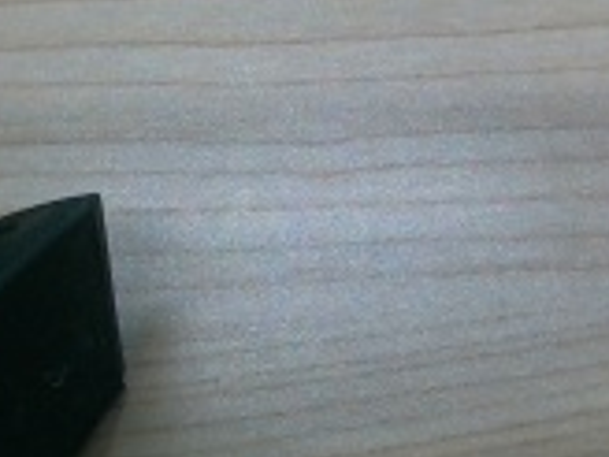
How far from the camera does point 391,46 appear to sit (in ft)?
0.399

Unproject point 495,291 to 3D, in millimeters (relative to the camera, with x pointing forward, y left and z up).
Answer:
(104, -25, -8)

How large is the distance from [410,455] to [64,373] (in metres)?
0.042

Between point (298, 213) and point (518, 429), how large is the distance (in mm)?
41

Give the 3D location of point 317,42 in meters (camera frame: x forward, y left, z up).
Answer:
(0.124, -0.002, 0.028)

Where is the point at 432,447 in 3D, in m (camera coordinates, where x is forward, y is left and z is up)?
(0.098, -0.016, -0.027)

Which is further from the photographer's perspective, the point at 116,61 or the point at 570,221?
the point at 116,61

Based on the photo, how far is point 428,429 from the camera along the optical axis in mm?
99

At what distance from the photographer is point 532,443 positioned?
0.316 ft

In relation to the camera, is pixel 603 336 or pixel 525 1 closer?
pixel 603 336

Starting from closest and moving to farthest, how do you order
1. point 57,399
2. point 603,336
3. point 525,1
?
point 57,399 < point 603,336 < point 525,1

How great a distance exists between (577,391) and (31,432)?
0.203 ft

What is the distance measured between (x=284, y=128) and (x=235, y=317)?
0.029 metres

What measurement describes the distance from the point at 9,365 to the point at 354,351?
0.147 ft

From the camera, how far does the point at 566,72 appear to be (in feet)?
0.378

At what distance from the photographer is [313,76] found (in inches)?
4.79

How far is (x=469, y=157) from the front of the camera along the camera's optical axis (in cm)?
11.2

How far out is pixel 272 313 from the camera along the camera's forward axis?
108 millimetres

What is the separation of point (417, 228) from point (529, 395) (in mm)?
27

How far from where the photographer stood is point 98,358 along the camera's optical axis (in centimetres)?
8.6

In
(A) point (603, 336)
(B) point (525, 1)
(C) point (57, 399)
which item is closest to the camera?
(C) point (57, 399)

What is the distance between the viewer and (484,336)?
0.102 m
